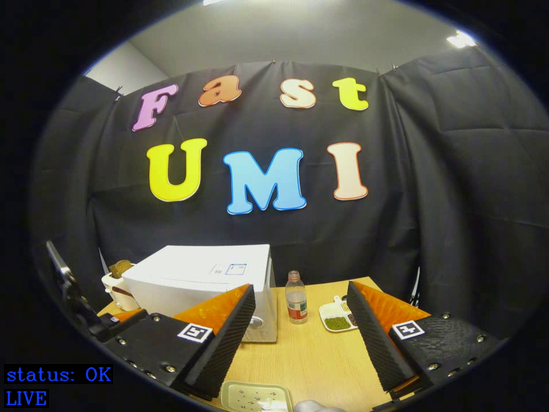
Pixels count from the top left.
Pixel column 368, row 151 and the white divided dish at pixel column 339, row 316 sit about 0.786 metres from each other.
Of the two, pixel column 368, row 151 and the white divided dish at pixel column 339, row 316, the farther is pixel column 368, row 151.
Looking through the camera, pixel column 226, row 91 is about 0.741 metres away.
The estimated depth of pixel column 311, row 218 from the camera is 0.741 metres.
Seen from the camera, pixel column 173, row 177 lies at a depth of 0.738 metres.
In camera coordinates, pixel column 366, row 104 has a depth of 0.749 metres.
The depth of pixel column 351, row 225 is 0.733 metres.
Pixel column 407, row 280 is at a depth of 0.625 metres.
